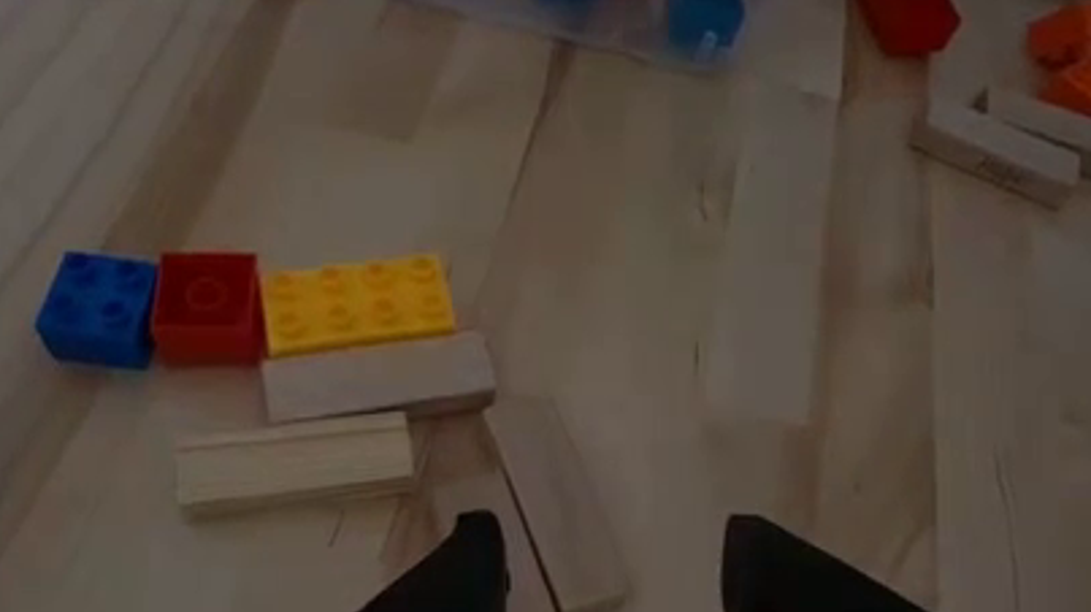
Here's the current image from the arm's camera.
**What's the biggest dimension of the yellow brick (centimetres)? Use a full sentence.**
The physical length of the yellow brick comes to roughly 6.3 centimetres.

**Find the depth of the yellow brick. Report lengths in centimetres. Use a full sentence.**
Relative to the camera, the yellow brick sits at a depth of 29.9 centimetres.

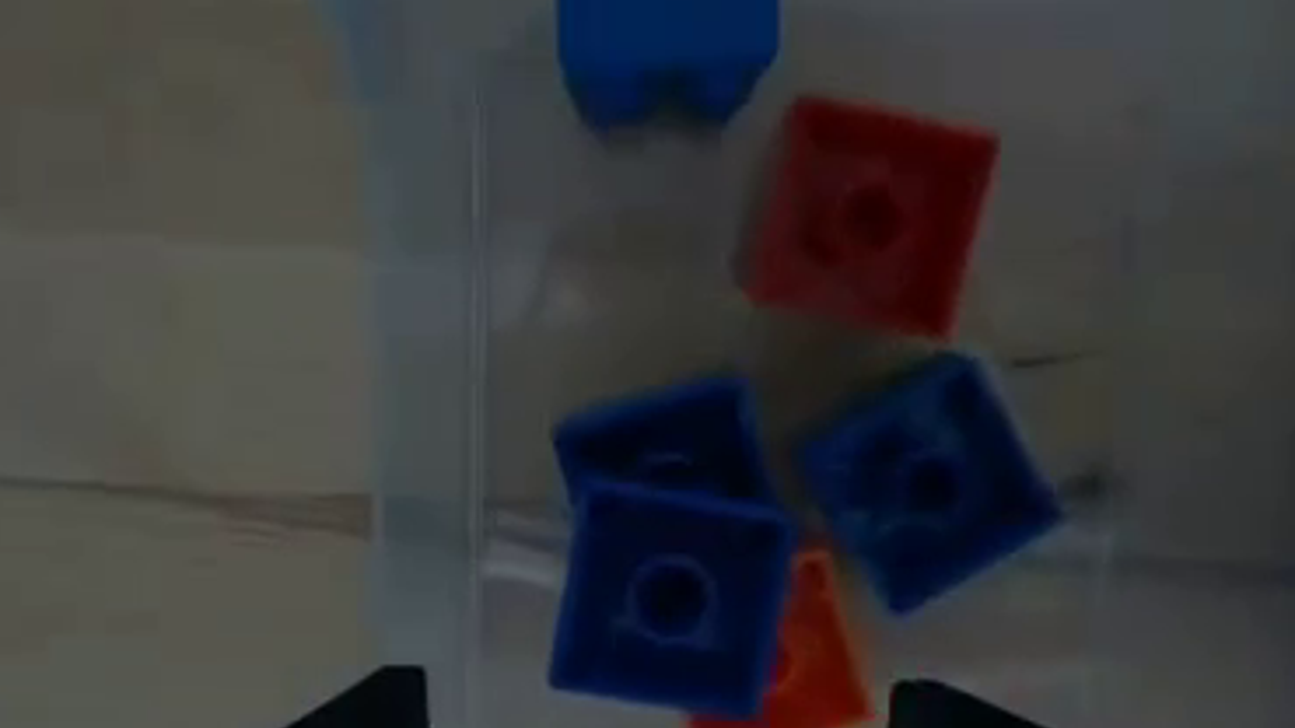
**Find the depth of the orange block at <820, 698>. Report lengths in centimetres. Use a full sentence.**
Relative to the camera, the orange block at <820, 698> sits at a depth of 19.4 centimetres.

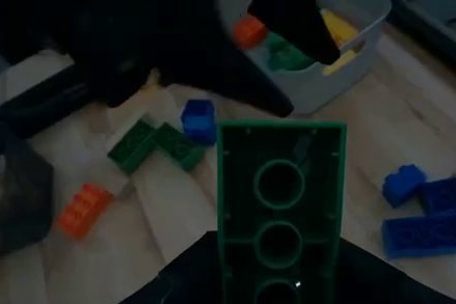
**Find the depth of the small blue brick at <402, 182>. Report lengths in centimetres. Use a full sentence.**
Relative to the camera, the small blue brick at <402, 182> sits at a depth of 30.9 centimetres.

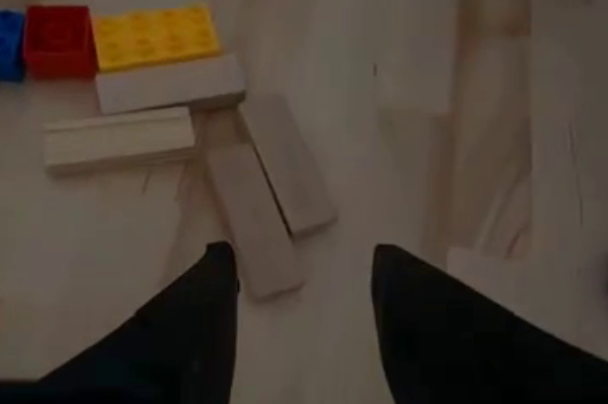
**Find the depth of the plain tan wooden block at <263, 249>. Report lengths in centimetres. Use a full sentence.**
Relative to the camera, the plain tan wooden block at <263, 249> sits at a depth of 25.6 centimetres.

